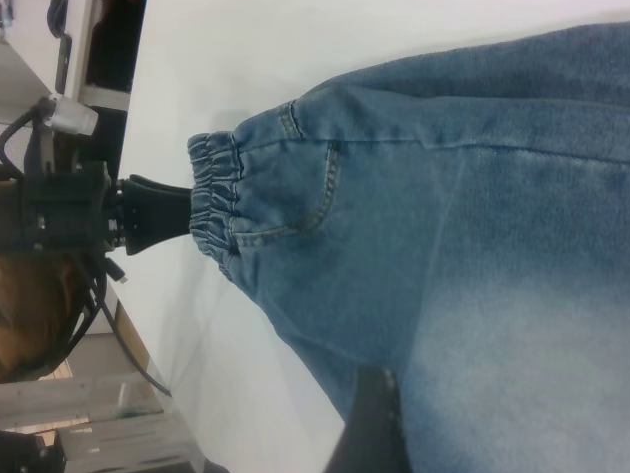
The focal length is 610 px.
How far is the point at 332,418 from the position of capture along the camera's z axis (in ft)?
1.344

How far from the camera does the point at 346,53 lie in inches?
15.91

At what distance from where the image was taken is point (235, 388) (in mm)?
520

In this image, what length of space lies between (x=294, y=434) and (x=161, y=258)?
286 millimetres

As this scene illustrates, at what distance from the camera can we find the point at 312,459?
0.428m

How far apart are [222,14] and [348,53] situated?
0.198 m

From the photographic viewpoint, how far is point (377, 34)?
1.249 ft

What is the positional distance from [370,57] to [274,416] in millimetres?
273

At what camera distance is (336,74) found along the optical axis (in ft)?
1.352

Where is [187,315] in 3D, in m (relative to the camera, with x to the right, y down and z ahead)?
(-0.126, 0.078, 0.602)

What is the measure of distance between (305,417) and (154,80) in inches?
16.83

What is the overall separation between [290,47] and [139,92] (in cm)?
32.1

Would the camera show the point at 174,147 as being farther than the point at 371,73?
Yes

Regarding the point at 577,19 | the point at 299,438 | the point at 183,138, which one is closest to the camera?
the point at 577,19

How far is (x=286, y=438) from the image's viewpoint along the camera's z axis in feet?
1.491

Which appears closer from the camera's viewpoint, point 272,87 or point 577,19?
point 577,19

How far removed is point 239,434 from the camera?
1.681 ft

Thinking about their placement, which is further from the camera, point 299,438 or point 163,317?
point 163,317

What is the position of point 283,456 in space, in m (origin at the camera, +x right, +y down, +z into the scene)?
(-0.024, 0.166, 0.458)

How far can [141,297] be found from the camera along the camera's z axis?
2.309ft

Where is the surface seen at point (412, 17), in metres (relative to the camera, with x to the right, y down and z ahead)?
(0.056, -0.127, 0.356)

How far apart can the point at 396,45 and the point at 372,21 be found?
0.102ft

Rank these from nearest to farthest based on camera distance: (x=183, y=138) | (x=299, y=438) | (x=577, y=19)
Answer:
1. (x=577, y=19)
2. (x=299, y=438)
3. (x=183, y=138)
